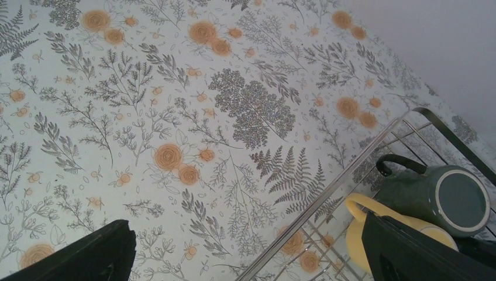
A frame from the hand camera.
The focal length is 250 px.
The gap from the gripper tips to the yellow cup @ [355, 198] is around 266 millimeters.
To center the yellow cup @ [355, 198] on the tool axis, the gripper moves 130 millimeters right and 131 millimeters down.
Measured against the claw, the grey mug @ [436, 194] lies right.
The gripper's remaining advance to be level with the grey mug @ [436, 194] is 168 millimeters.
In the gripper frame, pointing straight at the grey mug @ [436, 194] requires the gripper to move down.
